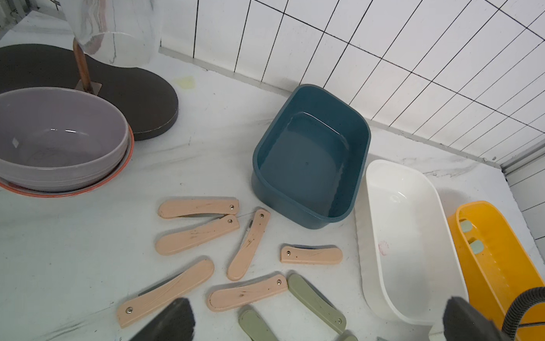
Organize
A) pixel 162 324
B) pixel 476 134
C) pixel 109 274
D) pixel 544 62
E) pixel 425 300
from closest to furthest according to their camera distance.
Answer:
pixel 162 324
pixel 109 274
pixel 425 300
pixel 544 62
pixel 476 134

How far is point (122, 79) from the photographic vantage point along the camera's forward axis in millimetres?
414

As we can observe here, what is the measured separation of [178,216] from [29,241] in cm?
13.6

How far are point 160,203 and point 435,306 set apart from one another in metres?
0.445

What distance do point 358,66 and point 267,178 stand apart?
296mm

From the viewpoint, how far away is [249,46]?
19.83 inches

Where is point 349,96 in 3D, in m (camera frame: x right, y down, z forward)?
(0.179, -0.159, 0.571)

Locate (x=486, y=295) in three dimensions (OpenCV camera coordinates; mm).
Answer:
(358, 196, 392)

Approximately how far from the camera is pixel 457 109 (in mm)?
569

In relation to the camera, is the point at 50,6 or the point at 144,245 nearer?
the point at 144,245

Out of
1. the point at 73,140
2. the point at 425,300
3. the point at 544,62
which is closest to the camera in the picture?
the point at 73,140

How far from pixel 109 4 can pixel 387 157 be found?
0.510 m

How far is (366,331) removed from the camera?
1.179 feet

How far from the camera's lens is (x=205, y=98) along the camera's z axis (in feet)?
1.536

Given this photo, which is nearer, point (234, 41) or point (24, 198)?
point (24, 198)

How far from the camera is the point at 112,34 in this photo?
229 millimetres

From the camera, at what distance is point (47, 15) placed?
45.4cm

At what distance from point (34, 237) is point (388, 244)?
0.469m

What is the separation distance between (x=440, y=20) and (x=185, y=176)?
0.498 metres

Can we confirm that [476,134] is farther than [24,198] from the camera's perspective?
Yes

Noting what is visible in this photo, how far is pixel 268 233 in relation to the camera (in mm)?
385

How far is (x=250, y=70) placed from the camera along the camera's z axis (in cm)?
54.3

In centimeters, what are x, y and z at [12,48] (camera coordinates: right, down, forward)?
(-33.0, -14.9, 39.0)
